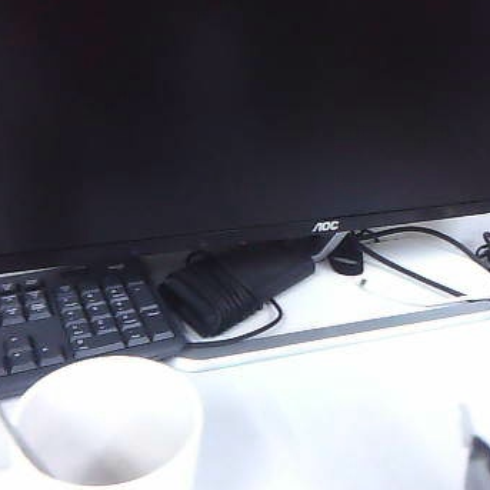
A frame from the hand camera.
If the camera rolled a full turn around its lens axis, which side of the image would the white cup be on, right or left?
Left.
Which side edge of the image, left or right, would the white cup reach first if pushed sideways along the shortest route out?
Left.
